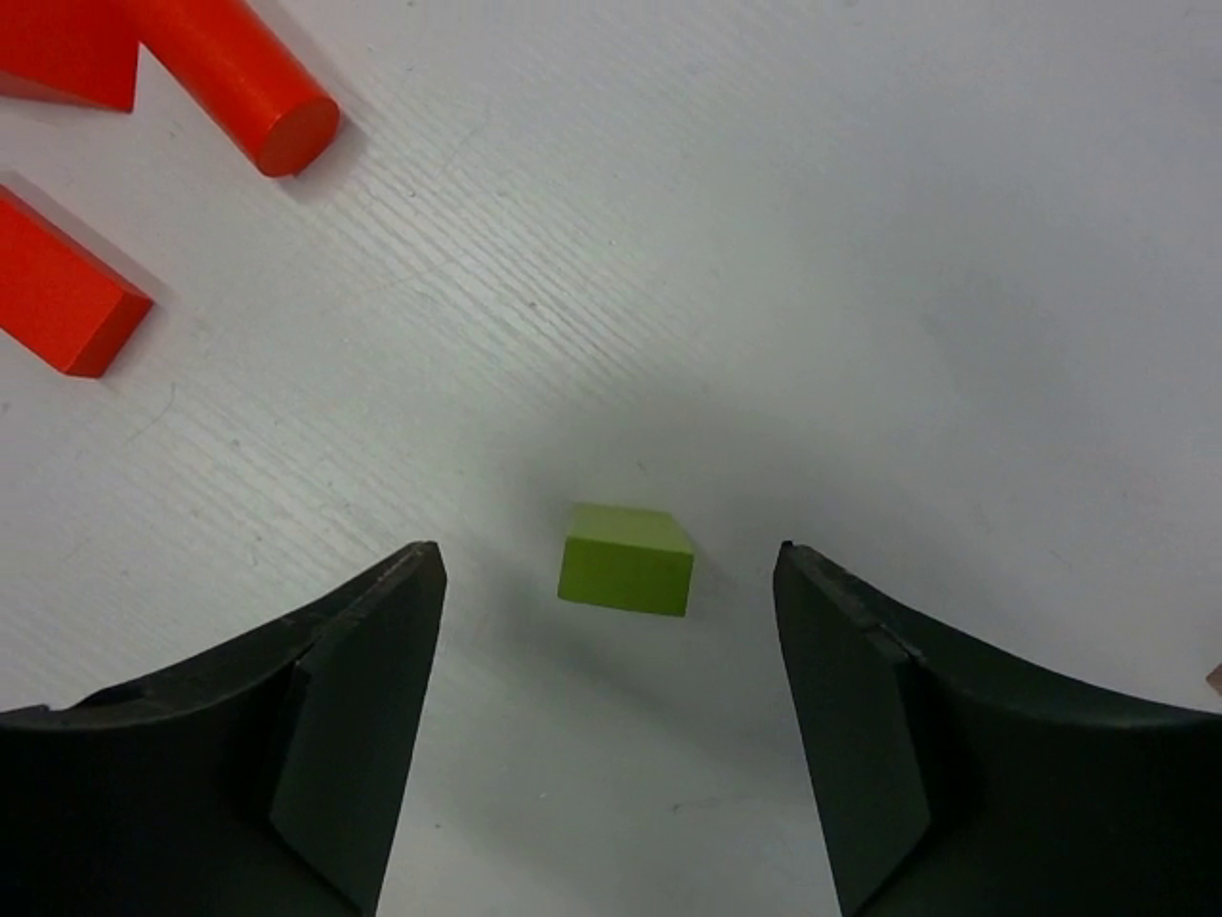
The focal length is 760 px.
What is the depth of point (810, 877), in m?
0.199
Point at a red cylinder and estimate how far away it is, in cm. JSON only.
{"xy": [241, 77], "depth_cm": 16.2}
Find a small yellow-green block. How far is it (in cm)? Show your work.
Pixel: (625, 560)
Endpoints: (563, 548), (691, 569)
Span in pixels = sqrt((691 - 563)**2 + (569 - 548)**2) = 130 px
Physical span ~ 2.5 cm
Depth = focal length * physical span / span in pixels = 760 * 2.5 / 130 = 14.6 cm
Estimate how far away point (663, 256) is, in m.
0.188
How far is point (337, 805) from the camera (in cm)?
9.7
